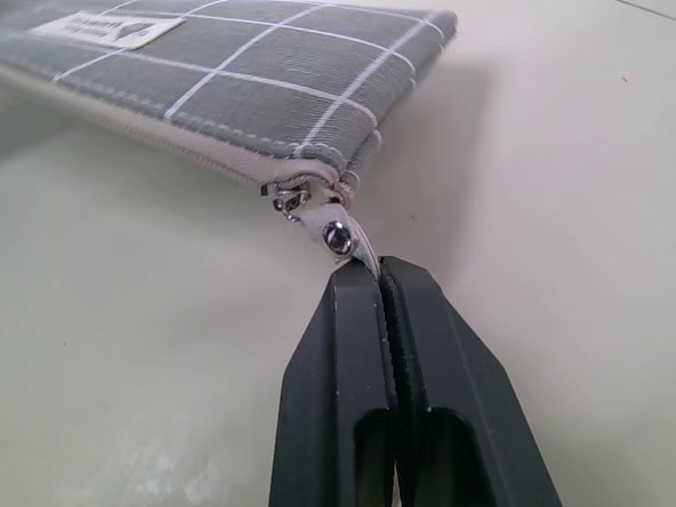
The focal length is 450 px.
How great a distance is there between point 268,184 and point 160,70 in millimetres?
60

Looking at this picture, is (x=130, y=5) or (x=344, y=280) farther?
(x=130, y=5)

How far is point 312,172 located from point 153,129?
4.8 cm

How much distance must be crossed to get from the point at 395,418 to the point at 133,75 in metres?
0.118

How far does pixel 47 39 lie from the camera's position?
153mm

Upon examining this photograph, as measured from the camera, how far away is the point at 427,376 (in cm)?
6.1

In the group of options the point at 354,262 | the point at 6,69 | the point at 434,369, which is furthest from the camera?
the point at 6,69

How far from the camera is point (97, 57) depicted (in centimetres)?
13.8

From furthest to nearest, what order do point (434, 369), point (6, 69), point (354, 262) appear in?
point (6, 69)
point (354, 262)
point (434, 369)

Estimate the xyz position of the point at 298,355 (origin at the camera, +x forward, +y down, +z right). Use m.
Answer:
(0.066, 0.015, -0.006)

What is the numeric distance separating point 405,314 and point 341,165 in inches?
1.52

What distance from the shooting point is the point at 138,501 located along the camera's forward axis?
10.2 centimetres

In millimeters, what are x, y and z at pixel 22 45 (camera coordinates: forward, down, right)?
(148, -71, -107)

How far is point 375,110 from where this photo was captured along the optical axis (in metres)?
0.110

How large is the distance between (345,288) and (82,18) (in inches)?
6.47

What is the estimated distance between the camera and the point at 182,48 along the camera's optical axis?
0.138 meters

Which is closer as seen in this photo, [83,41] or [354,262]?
[354,262]

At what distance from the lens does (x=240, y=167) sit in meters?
0.100

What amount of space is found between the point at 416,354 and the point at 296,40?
0.110 metres

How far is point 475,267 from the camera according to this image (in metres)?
0.128

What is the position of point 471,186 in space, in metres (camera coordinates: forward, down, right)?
(0.148, -0.022, 0.044)

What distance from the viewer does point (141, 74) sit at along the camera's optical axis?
126mm
